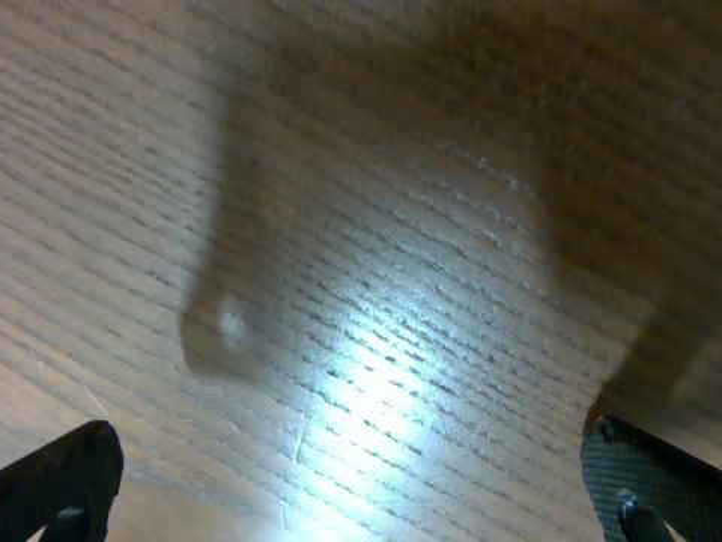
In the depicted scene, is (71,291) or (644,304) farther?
(71,291)

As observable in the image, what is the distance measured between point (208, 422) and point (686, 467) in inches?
3.82

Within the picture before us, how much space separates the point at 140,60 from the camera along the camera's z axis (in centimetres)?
8.5

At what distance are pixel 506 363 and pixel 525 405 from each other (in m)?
0.011

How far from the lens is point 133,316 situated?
0.356 ft

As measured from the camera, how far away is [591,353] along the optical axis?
91mm

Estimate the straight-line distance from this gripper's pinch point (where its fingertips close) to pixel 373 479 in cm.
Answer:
2.6

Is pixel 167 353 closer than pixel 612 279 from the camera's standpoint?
No

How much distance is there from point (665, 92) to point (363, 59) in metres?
0.045

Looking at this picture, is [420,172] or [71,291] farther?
[71,291]

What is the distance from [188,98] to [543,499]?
0.110m

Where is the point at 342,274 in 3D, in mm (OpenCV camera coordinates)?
(-4, 1, 94)

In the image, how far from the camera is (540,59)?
0.073 m

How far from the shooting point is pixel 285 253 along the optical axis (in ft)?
0.311

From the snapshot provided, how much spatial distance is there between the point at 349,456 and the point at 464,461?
26mm

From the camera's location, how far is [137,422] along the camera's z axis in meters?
0.123

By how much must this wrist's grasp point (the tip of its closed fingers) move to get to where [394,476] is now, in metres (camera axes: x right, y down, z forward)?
(0.011, 0.014, 0.018)

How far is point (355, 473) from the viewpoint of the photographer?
0.115m

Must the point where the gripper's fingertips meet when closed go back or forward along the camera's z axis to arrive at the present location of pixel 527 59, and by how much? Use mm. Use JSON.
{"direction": "back", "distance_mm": 22}

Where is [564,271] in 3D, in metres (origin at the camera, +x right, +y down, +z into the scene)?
(0.035, 0.000, 0.086)

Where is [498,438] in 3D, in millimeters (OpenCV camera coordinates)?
(29, 35, 103)

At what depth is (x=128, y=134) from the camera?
0.297ft

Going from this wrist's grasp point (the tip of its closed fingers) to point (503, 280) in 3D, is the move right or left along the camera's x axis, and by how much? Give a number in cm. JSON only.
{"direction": "right", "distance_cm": 2.8}

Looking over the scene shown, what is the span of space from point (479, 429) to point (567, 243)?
44 mm

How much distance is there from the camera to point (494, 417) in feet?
0.332
